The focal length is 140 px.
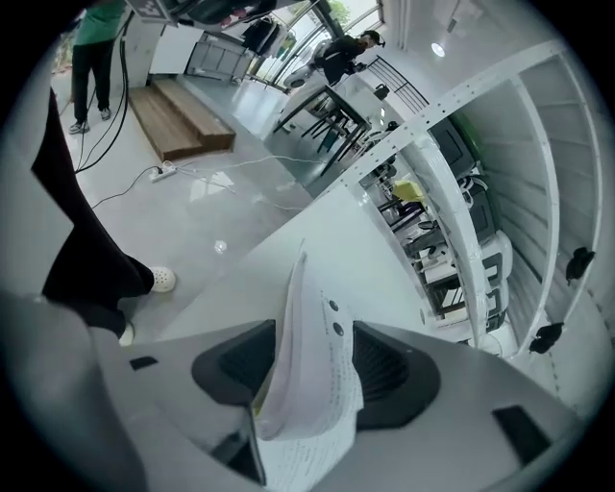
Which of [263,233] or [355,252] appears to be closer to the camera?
[355,252]

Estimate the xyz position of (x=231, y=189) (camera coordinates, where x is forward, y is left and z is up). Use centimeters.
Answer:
(100.4, 61.6, 46.6)

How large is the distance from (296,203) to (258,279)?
121.6cm

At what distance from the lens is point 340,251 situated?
22.5 centimetres

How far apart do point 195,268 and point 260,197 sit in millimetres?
769

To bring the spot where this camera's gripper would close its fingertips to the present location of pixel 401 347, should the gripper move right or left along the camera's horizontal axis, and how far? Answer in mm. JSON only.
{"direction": "right", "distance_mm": 53}

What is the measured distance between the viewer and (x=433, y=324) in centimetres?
120.4

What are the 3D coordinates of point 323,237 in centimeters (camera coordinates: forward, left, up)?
(21.1, -2.0, 1.7)

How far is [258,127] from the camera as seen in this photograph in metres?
1.124

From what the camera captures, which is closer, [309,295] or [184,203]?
[309,295]

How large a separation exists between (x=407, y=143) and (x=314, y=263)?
409 millimetres

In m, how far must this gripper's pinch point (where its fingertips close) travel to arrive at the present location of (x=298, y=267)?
0.059

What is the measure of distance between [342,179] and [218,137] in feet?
3.820

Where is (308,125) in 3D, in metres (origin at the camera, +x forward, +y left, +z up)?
(2.222, 0.019, 2.320)

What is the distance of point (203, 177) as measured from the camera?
2.881 feet

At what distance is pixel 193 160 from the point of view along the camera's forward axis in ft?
2.789

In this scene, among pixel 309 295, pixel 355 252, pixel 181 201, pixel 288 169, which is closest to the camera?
pixel 309 295

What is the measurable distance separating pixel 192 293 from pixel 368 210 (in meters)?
1.123

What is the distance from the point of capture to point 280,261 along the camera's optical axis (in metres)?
0.146

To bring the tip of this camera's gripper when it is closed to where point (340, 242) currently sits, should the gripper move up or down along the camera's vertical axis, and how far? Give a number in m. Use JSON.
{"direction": "up", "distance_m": 0.064}

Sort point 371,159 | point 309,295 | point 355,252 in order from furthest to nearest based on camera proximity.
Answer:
1. point 371,159
2. point 355,252
3. point 309,295

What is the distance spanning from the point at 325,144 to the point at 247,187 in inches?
66.21

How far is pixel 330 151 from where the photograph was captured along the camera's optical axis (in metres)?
2.198

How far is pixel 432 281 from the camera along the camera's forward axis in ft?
9.194

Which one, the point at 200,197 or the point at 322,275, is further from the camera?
the point at 200,197

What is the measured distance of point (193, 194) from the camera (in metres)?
0.799

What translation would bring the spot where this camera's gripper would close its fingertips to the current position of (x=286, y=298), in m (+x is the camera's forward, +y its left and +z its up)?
(0.031, 0.016, 0.004)
